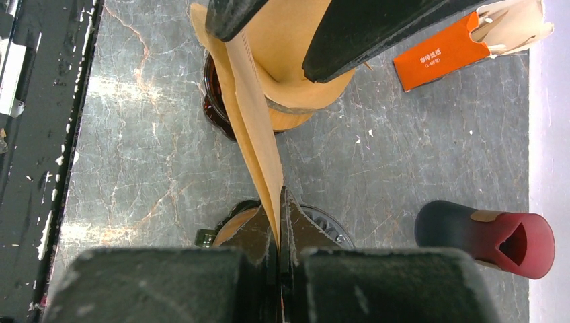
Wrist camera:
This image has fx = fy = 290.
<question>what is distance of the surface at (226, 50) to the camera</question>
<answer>Approximately 3.5 inches</answer>
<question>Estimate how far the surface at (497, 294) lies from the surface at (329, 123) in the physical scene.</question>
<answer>Approximately 16.0 inches</answer>
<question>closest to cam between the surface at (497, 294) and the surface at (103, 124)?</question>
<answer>The surface at (103, 124)</answer>
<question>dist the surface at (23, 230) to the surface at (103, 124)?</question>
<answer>Approximately 4.8 inches</answer>
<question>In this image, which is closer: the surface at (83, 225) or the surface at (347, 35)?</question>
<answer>The surface at (347, 35)</answer>
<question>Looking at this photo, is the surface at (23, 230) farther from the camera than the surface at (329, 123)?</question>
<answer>No</answer>
